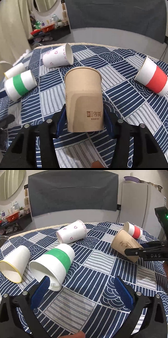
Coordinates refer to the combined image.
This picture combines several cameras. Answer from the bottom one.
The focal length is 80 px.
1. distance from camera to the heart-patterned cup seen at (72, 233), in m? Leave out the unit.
0.242
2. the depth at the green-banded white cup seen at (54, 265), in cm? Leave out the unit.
11.8
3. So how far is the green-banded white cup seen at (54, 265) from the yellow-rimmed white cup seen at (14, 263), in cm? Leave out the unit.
10.0
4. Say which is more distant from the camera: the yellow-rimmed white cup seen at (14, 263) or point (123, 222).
point (123, 222)
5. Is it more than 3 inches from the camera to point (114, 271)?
Yep
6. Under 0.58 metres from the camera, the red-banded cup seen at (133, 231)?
Yep
